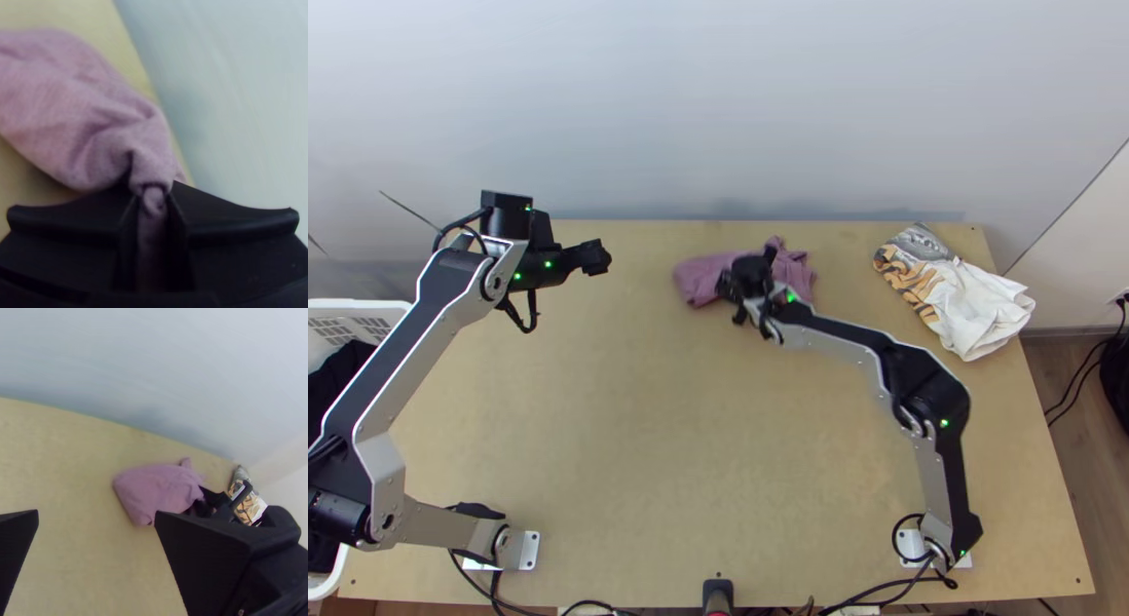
Input: How far from the camera would you say point 133,425 is? Tell me briefly.
Output: Along the camera's viewing axis, point 133,425 is 506 millimeters out.
Input: Point 108,543 from point 59,368, distance? Tell me briefly.
Output: The estimated distance from point 59,368 to point 108,543 is 330 millimeters.
Input: So how far away from us is point 120,498 in this picture? Tell me briefly.
Output: Point 120,498 sits 351 millimeters from the camera.
Input: distance camera point 141,346
Tell me briefly.
Output: The range from the camera to point 141,346 is 319 millimeters.
Input: Is point 264,481 nearer the camera than point 108,543 is? Write 1 for yes and 0 for no.
Output: 0
Input: For this image, is point 59,368 less than 200 millimeters away from the camera? Write 1 for yes and 0 for no.
Output: 0
Input: How far off is point 190,500 from whoever took this picture? Tell me briefly.
Output: From where the picture was taken, point 190,500 is about 368 millimeters away.
